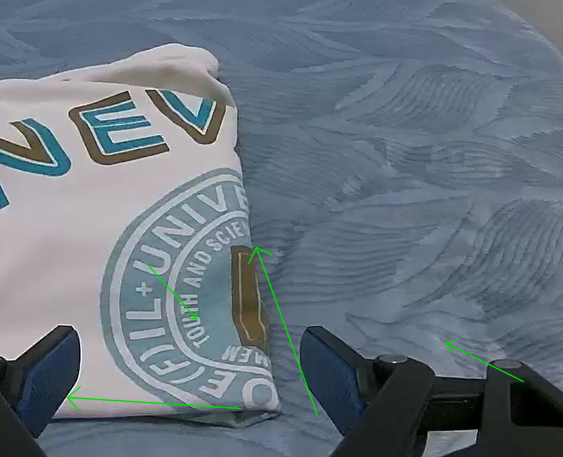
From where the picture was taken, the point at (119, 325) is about 24.7 cm away.
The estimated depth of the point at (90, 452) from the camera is 19.9 cm.
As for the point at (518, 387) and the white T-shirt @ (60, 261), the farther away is the white T-shirt @ (60, 261).
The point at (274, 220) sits 30.8 cm from the camera.
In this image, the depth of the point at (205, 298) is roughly 26.0 cm.
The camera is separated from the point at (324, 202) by 32.6 cm.
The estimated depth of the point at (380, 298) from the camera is 28.0 cm.
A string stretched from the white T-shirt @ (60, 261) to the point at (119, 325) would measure 5.2 cm.
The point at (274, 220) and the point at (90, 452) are 16.6 cm apart.
